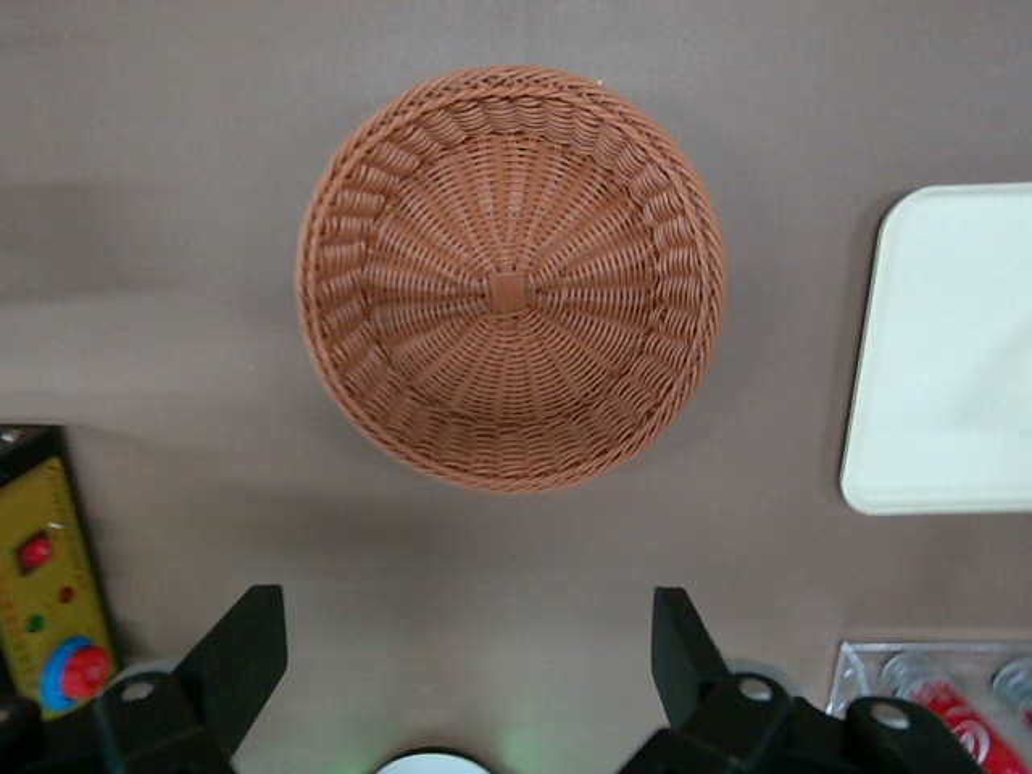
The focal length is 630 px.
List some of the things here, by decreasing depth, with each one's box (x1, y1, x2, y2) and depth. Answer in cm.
clear plastic container: [827, 642, 1032, 768]; 59.2 cm
red soda bottle: [882, 651, 1032, 774]; 56.3 cm
yellow control box: [0, 426, 118, 719]; 51.6 cm
white plastic tray: [842, 184, 1032, 516]; 50.8 cm
brown wicker basket: [298, 68, 724, 492]; 46.1 cm

